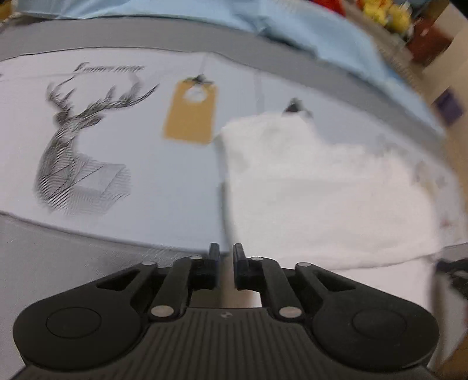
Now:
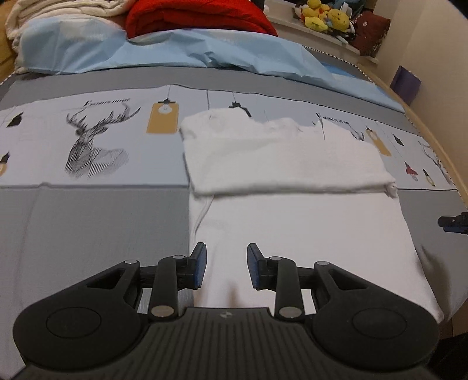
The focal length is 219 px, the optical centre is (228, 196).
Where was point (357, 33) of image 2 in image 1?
[414, 38]
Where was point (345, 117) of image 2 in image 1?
[404, 141]
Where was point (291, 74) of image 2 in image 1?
[357, 70]
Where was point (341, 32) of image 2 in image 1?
[399, 30]
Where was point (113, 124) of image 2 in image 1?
[112, 110]
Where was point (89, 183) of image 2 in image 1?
[68, 228]
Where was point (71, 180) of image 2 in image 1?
[41, 215]
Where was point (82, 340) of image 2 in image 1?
on the gripper
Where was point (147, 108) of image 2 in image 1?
[167, 87]
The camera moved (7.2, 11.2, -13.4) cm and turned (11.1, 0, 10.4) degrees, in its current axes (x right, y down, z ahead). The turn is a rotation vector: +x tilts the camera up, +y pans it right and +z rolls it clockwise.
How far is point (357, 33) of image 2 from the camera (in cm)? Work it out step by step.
Same point in image 1: (414, 38)
Lens distortion: too large to triangulate
Depth by eye ≈ 102.5 cm
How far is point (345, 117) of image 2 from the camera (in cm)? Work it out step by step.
Same point in image 1: (404, 141)
Lens distortion: too large to triangulate
Depth by eye ≈ 58.5 cm
